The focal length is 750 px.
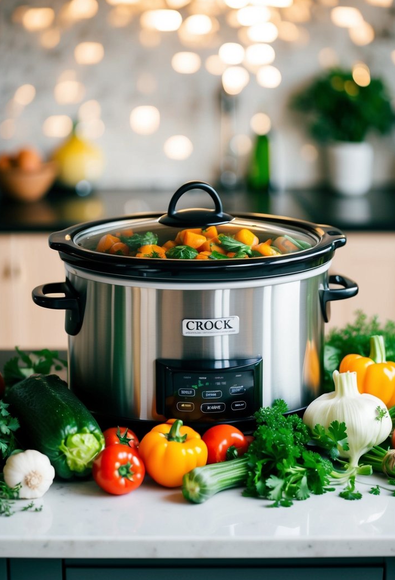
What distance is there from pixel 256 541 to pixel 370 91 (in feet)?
8.13

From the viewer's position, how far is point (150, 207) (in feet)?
9.53

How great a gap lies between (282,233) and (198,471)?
480 mm

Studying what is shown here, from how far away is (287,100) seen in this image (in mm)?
3220

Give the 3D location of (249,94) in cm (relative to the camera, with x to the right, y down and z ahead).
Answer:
(22, -84, 321)

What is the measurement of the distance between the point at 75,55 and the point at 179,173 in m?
0.65

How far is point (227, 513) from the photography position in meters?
1.00

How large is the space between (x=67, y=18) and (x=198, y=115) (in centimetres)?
67

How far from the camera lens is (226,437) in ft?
3.60

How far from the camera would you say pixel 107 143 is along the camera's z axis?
3.23 m

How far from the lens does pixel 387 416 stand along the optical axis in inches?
43.1

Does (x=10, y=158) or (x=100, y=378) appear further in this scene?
(x=10, y=158)

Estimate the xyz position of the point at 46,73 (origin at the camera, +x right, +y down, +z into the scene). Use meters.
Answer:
(-0.63, -0.91, 3.13)

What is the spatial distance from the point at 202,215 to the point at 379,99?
2.05 m

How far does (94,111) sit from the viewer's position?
3.18 m

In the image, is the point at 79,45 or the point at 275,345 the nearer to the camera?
the point at 275,345

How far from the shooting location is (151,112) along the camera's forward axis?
10.5 ft

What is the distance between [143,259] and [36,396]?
0.85ft

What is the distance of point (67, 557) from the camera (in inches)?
37.9

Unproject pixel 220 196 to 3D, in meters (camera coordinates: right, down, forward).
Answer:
(0.10, -0.39, 3.07)

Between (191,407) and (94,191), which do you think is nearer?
(191,407)
